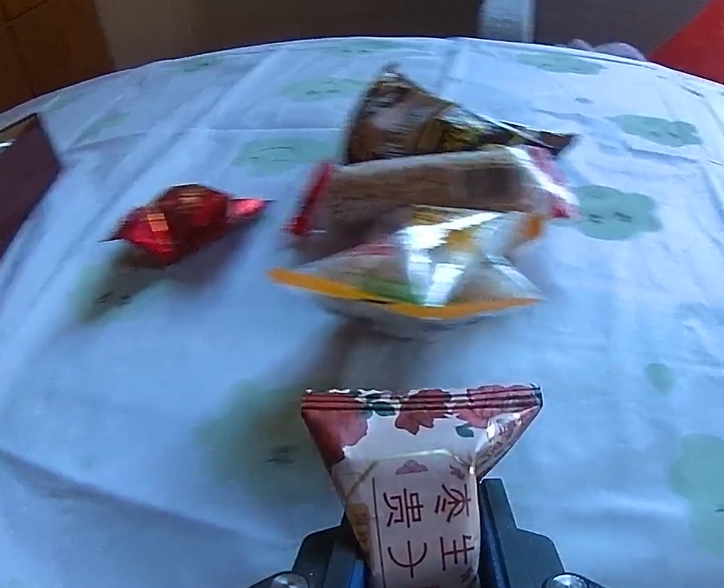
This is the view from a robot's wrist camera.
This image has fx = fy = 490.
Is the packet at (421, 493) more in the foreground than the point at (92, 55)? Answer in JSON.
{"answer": true}

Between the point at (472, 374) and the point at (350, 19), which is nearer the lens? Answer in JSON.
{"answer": "point at (472, 374)"}

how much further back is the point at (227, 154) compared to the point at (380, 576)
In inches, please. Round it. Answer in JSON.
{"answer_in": 8}

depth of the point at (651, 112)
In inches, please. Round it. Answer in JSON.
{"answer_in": 11}

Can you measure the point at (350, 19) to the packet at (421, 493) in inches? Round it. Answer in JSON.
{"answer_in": 57}

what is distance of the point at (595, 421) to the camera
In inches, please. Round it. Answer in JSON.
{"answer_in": 5}

